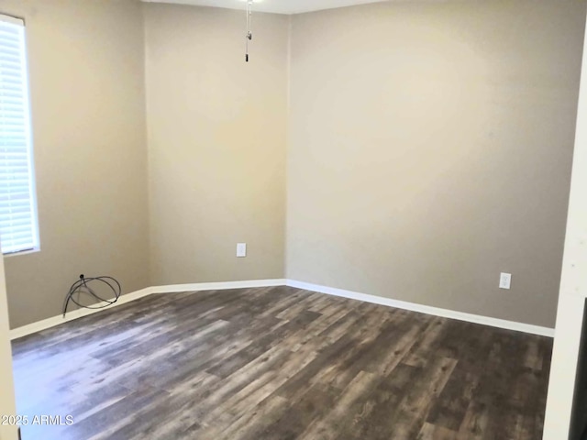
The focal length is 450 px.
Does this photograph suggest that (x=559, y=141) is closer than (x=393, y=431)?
No

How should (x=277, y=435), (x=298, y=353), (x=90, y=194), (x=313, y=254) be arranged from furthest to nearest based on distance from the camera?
(x=313, y=254) > (x=90, y=194) > (x=298, y=353) > (x=277, y=435)

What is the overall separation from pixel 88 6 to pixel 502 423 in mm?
3761

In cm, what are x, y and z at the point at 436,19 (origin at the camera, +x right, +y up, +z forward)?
(108, 151, 338)

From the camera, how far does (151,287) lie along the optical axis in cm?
400

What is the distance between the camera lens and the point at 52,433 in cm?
206

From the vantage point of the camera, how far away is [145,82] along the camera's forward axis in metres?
3.78

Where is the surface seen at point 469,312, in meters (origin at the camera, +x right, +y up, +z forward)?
(1.37, -0.72, 3.50)

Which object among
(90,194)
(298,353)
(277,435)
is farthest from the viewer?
(90,194)

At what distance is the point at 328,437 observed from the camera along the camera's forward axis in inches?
81.1

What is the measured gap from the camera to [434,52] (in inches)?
134

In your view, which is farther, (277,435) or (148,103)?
(148,103)

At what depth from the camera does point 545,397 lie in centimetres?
242

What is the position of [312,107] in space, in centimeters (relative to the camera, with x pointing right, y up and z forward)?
(17, 100, 397)

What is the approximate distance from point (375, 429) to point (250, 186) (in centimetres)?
247

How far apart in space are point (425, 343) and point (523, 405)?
81 cm

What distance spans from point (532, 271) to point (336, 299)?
1572mm

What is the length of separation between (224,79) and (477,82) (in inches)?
81.0

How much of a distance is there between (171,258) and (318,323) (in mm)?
1488

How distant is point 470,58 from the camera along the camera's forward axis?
3.29 meters

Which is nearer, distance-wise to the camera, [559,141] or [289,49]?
[559,141]

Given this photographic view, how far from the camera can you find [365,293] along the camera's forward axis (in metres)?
3.93

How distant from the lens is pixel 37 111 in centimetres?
305
